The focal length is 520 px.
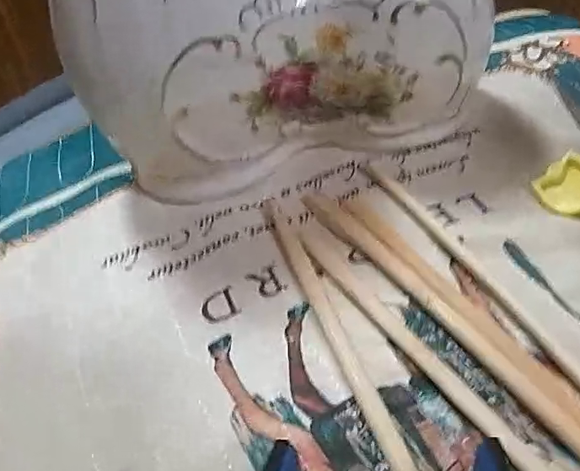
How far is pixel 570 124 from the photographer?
22.0 centimetres

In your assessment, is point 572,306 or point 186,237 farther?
point 186,237

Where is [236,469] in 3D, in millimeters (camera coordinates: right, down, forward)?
(-16, 63, 131)

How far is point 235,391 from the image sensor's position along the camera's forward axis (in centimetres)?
14.9

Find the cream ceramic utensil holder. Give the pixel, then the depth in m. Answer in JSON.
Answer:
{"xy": [263, 39], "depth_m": 0.170}

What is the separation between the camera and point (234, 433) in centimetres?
13.9

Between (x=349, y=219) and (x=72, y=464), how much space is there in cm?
12.8

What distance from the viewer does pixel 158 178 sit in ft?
0.694

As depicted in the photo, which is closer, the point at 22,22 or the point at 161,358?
the point at 161,358

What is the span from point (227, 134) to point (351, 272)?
0.070m

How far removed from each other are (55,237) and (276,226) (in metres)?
0.104

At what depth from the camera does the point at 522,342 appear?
0.142 m

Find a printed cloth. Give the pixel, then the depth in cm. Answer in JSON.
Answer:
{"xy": [69, 383], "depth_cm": 16.1}

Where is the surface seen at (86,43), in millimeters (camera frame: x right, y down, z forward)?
(-71, -67, 160)

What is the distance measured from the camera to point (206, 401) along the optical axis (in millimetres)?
148

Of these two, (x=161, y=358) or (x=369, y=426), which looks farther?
(x=161, y=358)

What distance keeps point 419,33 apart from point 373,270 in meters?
0.087

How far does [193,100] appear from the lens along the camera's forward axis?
0.573 ft

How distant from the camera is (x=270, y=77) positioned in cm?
18.2
